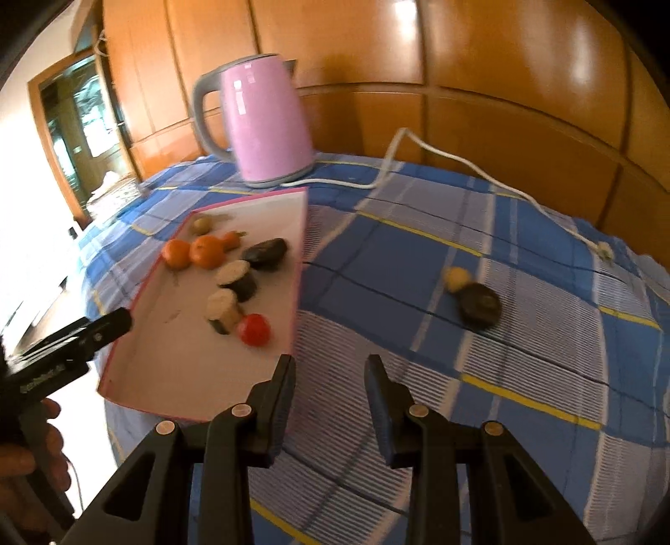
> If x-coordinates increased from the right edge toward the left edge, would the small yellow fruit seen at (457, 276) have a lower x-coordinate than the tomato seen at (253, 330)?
Yes.
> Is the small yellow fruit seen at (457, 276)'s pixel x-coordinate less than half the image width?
No.
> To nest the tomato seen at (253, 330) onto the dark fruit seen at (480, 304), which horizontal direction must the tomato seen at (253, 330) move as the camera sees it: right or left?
Right.
